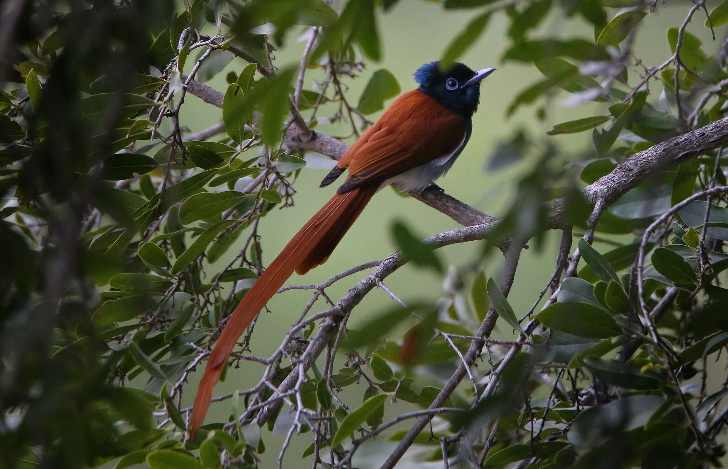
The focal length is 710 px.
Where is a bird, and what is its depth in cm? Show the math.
Location: (370, 169)
Edges: (189, 428), (472, 70)
Span in pixels = sqrt((472 - 189)**2 + (428 - 70)**2) = 456 px
Actual span ~ 30.0 cm
Depth = focal length * actual span / span in pixels = 710 * 30.0 / 456 = 46.7 cm
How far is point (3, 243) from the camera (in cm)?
18.2
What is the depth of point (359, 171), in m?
0.438
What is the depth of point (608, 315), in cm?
26.7
